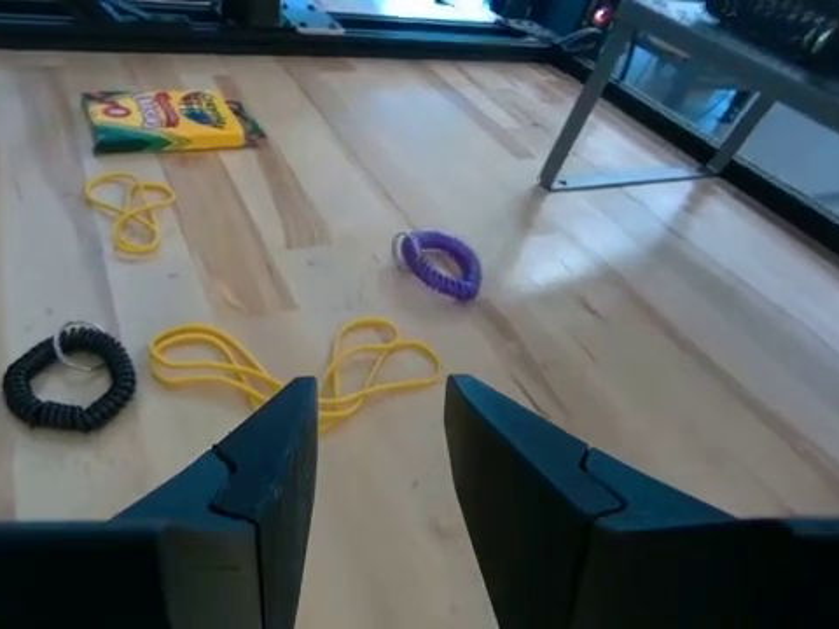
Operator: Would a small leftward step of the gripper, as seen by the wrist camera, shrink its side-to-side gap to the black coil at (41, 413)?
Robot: yes
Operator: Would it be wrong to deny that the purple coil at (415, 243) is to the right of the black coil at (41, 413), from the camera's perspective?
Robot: yes
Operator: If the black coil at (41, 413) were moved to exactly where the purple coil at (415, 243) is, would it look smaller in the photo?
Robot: yes
